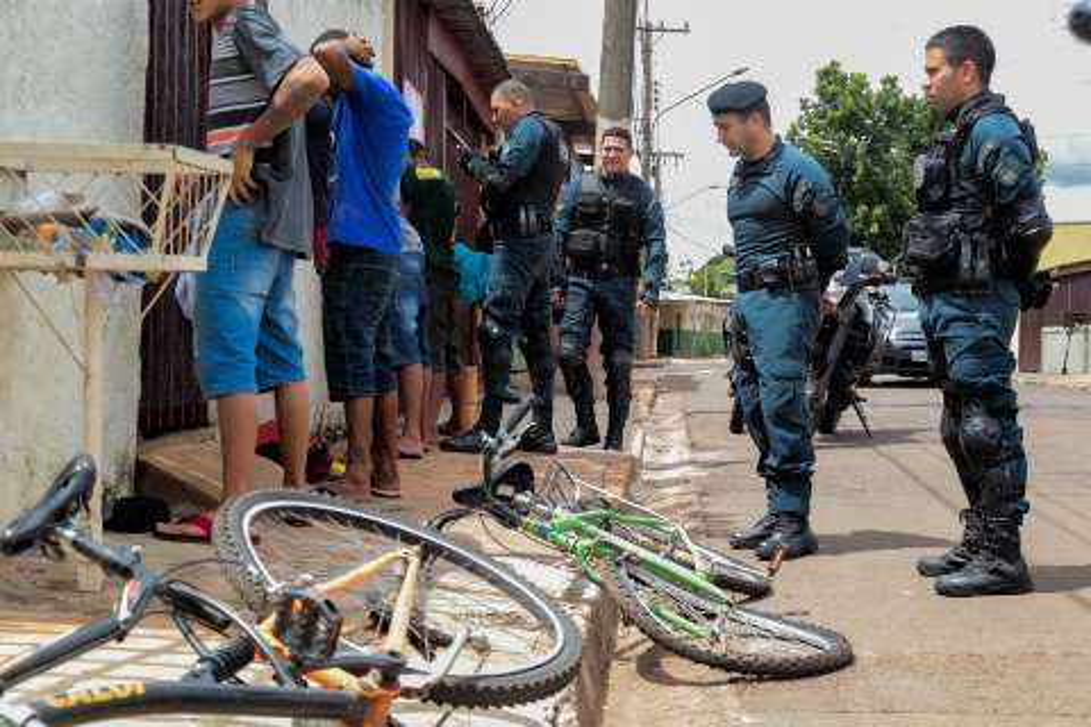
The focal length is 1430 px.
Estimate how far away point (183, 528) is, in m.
4.633
